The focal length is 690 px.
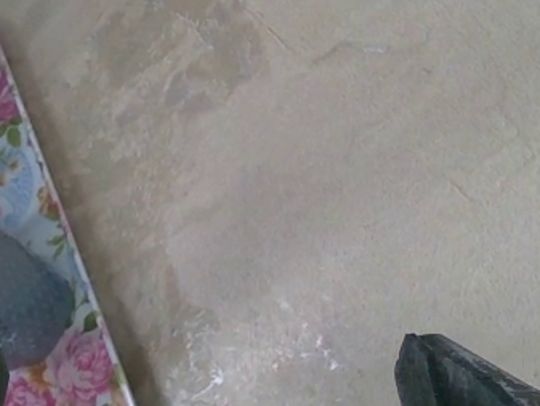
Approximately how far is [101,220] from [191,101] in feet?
0.214

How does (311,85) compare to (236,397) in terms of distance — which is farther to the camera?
(311,85)

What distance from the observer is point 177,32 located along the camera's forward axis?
12.47 inches

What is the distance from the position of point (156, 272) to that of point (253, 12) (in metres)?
0.120

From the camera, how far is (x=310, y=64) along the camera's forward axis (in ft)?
0.929

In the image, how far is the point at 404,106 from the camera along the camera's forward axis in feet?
0.858

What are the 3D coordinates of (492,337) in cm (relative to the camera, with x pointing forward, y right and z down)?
(22.4, 7.2, 4.4)

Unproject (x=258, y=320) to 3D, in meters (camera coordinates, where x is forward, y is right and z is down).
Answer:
(0.258, -0.005, 0.044)

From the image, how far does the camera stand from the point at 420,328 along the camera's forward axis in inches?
9.22

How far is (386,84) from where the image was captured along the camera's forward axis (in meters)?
0.267

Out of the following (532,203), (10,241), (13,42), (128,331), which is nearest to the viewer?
(532,203)

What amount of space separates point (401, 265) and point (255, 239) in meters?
0.058

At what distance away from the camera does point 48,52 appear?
0.346 m

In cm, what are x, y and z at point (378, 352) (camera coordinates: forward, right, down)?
(23.7, 3.7, 5.1)

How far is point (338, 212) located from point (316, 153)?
0.027 m

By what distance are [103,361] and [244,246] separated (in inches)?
2.94

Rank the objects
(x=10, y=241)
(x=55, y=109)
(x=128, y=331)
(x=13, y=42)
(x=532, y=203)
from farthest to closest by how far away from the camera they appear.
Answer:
(x=13, y=42) > (x=55, y=109) > (x=128, y=331) > (x=10, y=241) > (x=532, y=203)

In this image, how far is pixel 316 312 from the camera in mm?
250

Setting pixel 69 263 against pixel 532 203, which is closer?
pixel 532 203

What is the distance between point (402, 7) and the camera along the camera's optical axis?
275mm

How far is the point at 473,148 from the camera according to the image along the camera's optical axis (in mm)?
246

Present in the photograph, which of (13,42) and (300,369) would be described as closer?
(300,369)

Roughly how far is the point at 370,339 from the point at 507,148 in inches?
3.18
